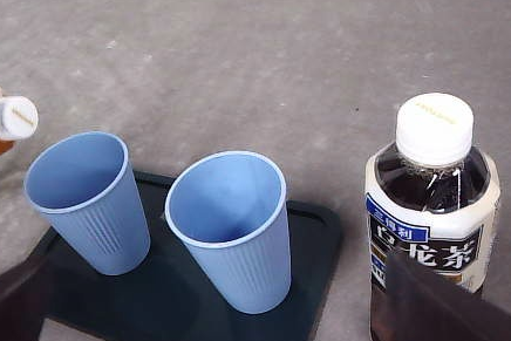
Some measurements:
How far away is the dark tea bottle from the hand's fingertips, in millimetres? About 147 mm
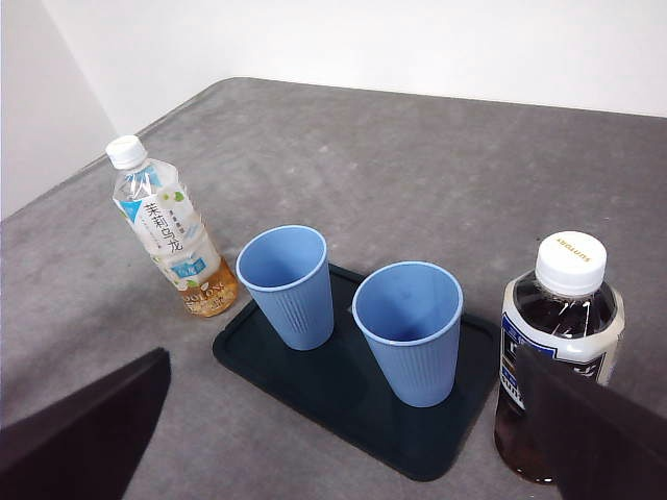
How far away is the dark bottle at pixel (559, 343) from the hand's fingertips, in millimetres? About 159 mm
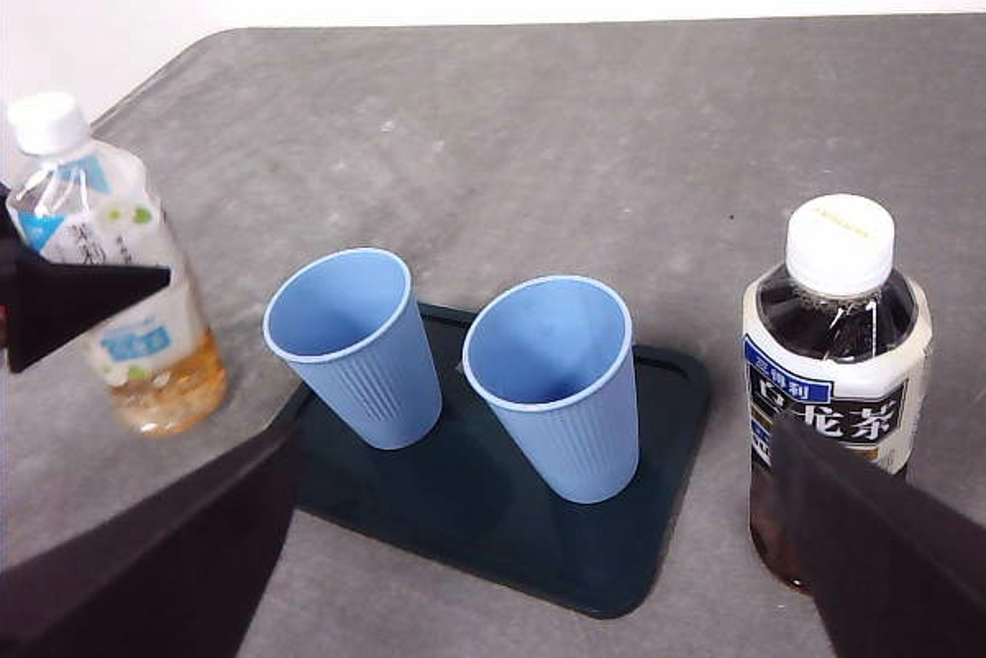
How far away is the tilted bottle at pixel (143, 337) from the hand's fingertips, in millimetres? About 379 mm
